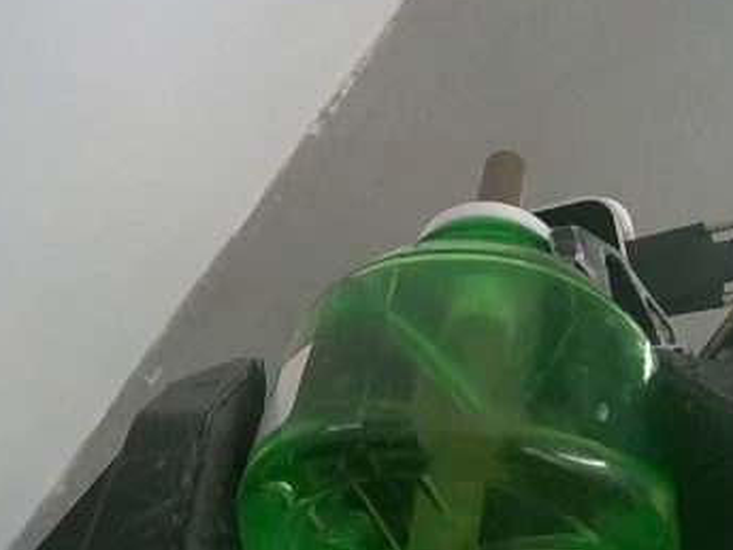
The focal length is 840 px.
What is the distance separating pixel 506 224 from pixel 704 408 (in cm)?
4.9

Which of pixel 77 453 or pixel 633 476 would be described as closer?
pixel 633 476

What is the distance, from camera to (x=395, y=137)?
653 mm

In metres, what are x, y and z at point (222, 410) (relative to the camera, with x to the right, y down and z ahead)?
(-0.014, 0.013, 0.082)

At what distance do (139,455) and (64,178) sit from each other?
356 millimetres

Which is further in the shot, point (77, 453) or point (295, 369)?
point (77, 453)

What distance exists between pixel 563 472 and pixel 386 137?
590 mm

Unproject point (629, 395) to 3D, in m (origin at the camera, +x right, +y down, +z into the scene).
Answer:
(0.027, 0.012, 0.084)

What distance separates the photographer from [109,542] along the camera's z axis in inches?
2.56

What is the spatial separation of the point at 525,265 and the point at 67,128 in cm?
33.4

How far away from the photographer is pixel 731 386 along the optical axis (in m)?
0.08

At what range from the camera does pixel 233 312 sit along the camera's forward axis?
0.66 m

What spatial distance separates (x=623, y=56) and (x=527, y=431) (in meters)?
0.66

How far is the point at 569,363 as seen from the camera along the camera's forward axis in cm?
8.2

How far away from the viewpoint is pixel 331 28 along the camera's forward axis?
1.979 feet

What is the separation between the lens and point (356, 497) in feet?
0.26

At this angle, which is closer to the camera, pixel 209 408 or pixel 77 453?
pixel 209 408

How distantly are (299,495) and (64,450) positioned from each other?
2.045ft

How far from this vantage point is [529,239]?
0.12m

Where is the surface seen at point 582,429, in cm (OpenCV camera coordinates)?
(2.0, 1.4, 7.7)

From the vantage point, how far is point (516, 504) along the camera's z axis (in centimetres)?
7.8
